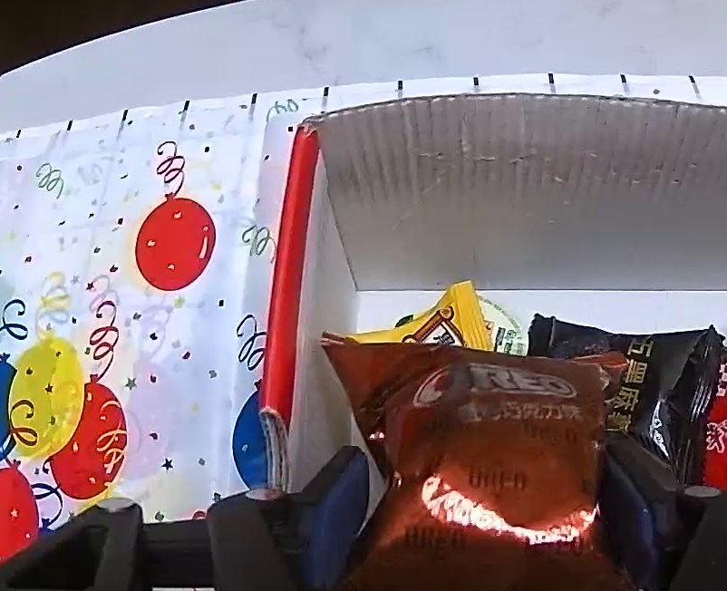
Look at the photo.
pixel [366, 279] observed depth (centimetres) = 27.4
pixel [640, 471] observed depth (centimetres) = 11.4
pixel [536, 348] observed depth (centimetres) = 25.8
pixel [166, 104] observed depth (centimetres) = 35.4
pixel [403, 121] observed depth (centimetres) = 19.6
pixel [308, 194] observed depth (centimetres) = 19.0
